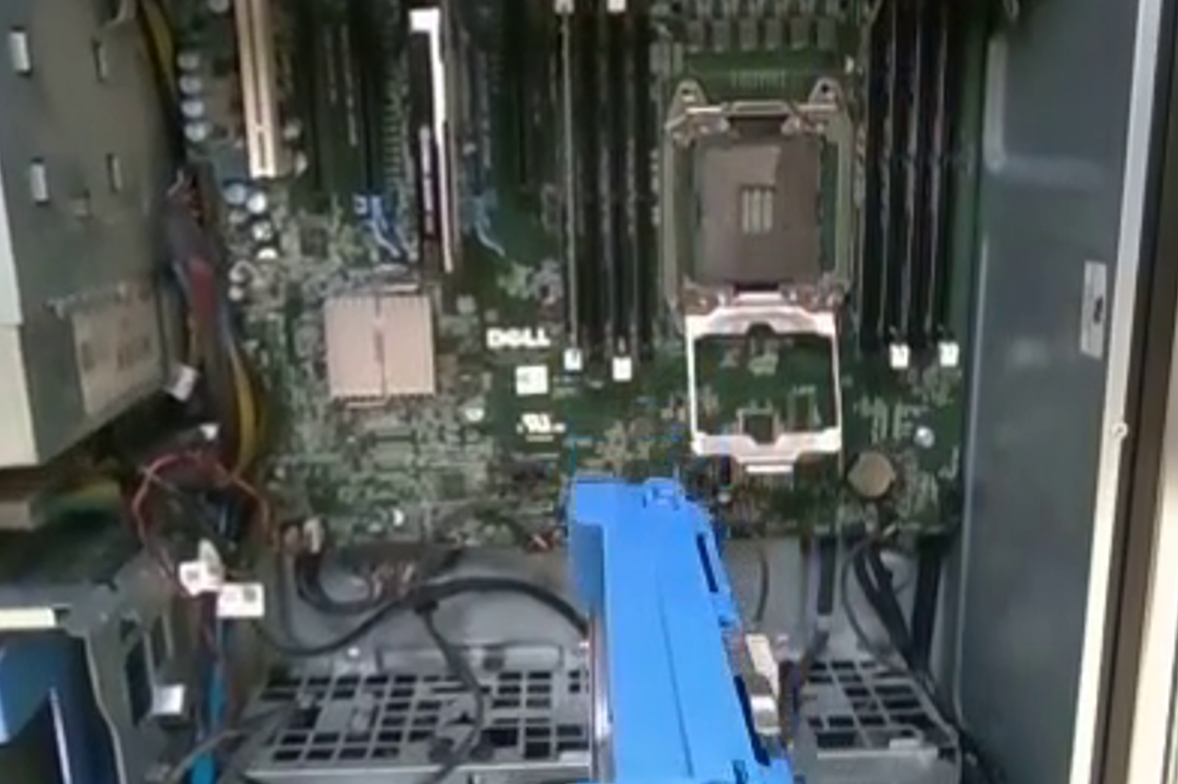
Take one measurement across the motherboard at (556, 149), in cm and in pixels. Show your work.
Physical span ≈ 32.0 cm
Edges: (187, 153), (974, 145)
Span in pixels = √((974 - 187)² + (153 - 145)²) = 787 px
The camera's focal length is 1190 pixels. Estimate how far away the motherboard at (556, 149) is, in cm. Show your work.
Distance from the camera = focal length × physical span / span in pixels = 1190 × 32.0 / 787 = 48.4 cm
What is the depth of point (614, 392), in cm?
51.3
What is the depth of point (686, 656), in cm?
17.0
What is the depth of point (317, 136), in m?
0.480
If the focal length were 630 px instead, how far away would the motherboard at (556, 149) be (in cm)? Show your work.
Distance from the camera = focal length × physical span / span in pixels = 630 × 32.0 / 787 = 25.6 cm
